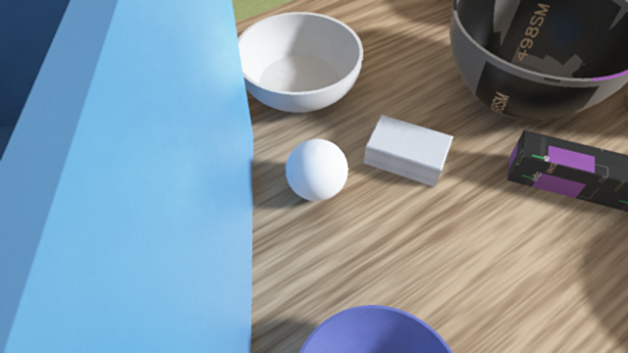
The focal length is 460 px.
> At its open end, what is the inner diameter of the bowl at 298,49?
around 9.1 centimeters
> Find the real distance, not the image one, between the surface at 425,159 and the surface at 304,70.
around 13.2 centimeters
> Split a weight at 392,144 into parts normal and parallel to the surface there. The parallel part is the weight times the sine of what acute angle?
around 0 degrees
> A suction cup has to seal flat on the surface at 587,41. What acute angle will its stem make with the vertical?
around 64 degrees
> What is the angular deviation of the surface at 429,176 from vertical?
around 0 degrees
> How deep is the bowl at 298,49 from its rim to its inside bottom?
around 3.0 centimeters
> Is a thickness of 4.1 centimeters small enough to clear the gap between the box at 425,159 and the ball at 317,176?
no
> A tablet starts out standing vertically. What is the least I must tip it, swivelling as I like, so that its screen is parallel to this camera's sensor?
around 53 degrees
